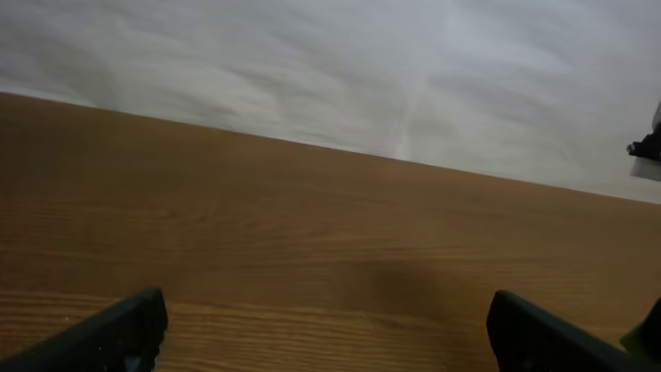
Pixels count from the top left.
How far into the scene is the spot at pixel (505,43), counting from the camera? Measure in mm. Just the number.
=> 583
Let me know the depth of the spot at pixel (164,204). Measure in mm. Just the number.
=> 395
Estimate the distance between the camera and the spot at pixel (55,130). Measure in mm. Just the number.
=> 477
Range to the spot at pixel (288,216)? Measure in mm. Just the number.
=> 430
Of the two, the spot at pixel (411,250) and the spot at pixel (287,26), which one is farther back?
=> spot at pixel (287,26)
